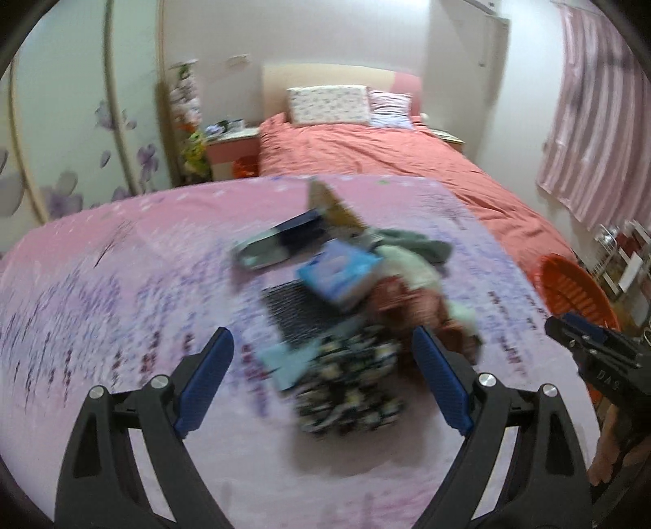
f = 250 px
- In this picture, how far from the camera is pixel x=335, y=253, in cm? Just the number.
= 23.6
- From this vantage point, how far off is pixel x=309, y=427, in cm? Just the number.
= 13.2
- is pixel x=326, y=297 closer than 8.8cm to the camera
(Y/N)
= N.
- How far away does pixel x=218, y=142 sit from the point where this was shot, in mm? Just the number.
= 1649
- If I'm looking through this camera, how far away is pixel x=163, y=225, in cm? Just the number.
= 32.7
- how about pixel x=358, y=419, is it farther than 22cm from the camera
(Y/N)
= N.
